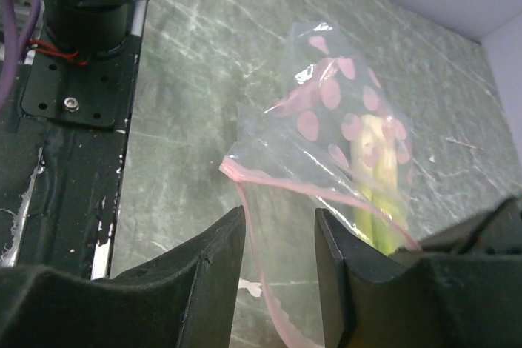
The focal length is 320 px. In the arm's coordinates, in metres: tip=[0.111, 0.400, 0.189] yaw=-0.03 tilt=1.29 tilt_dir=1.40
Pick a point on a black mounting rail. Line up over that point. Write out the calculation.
Black mounting rail: pixel (69, 148)
Going straight down, the gripper lands at: (199, 261)
Offset right in the picture ≈ -0.123 m
Offset up in the picture ≈ 0.088 m
Picture right, in the arm's axes = (cos(yaw), sin(yaw)) = (cos(-0.03), sin(-0.03)) = (1.000, -0.030)
Picture up, in the arm's axes = (-sin(yaw), cos(yaw)) = (0.030, 1.000)
Move = offset right · picture right + offset up · picture up = -0.123 · (1.000, -0.030) + 0.088 · (0.030, 1.000) = (-0.120, 0.092) m
New position = tip + move = (0.111, 0.400) + (-0.120, 0.092) = (-0.009, 0.492) m
Length of the move = √((-0.120)² + 0.092²) = 0.151 m
Lined up already (within 0.02 m)? 0.151 ≥ 0.02, so no
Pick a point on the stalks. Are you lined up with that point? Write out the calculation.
Stalks: pixel (376, 170)
Going straight down, the gripper lands at: (199, 261)
Offset right in the picture ≈ 0.215 m
Offset up in the picture ≈ 0.131 m
Picture right, in the arm's axes = (cos(yaw), sin(yaw)) = (cos(-0.03), sin(-0.03)) = (1.000, -0.030)
Picture up, in the arm's axes = (-sin(yaw), cos(yaw)) = (0.030, 1.000)
Move = offset right · picture right + offset up · picture up = 0.215 · (1.000, -0.030) + 0.131 · (0.030, 1.000) = (0.219, 0.125) m
New position = tip + move = (0.111, 0.400) + (0.219, 0.125) = (0.330, 0.525) m
Length of the move = √(0.219² + 0.125²) = 0.252 m
Lined up (within 0.02 m)? 0.252 ≥ 0.02, so no
